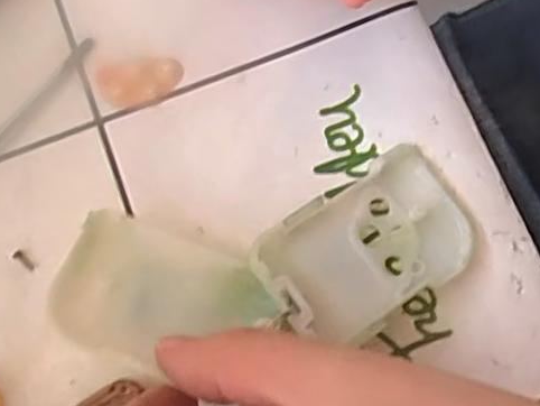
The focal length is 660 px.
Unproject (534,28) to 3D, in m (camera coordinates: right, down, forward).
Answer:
(0.152, -0.100, 0.380)

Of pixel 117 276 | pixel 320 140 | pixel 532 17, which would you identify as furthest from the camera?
pixel 532 17

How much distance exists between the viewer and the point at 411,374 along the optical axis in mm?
127

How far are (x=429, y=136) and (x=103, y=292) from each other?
0.102 m

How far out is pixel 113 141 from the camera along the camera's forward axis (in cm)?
19.9

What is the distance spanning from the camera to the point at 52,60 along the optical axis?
0.205 meters

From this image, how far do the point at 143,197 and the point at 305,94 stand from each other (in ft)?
0.188

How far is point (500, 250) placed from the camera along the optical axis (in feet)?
0.608

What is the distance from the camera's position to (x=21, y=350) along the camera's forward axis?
0.611 ft

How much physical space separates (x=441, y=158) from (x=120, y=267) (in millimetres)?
96

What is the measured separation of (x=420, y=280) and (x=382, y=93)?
0.057 metres

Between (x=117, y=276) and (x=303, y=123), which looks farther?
(x=303, y=123)

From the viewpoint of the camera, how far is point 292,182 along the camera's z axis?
19.4 cm

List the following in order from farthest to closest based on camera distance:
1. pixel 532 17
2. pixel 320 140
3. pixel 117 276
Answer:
1. pixel 532 17
2. pixel 320 140
3. pixel 117 276

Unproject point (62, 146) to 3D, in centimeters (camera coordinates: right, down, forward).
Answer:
(-6.3, -1.7, 20.0)

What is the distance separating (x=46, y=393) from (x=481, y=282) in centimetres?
12.4

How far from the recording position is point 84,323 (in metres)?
0.169

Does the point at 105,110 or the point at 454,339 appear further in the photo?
the point at 105,110

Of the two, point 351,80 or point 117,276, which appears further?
point 351,80

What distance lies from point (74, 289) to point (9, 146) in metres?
0.056

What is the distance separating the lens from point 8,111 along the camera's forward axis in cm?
20.3

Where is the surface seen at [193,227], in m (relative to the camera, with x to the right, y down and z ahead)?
(-0.022, 0.007, 0.193)

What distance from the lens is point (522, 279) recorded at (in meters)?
0.183
